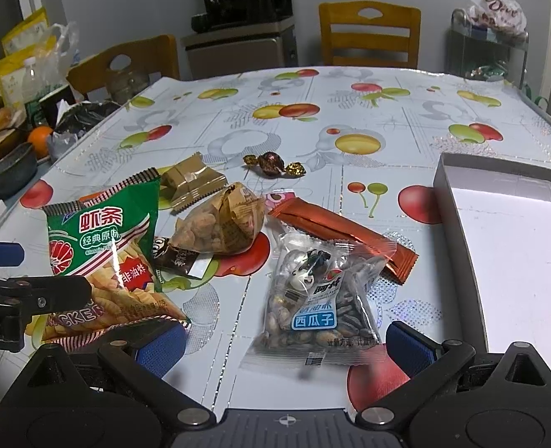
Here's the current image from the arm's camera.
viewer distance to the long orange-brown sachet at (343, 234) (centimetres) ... 23
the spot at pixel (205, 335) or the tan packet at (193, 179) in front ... spot at pixel (205, 335)
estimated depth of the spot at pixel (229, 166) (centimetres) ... 35
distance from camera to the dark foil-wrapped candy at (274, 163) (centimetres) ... 31
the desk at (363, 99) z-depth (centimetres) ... 46
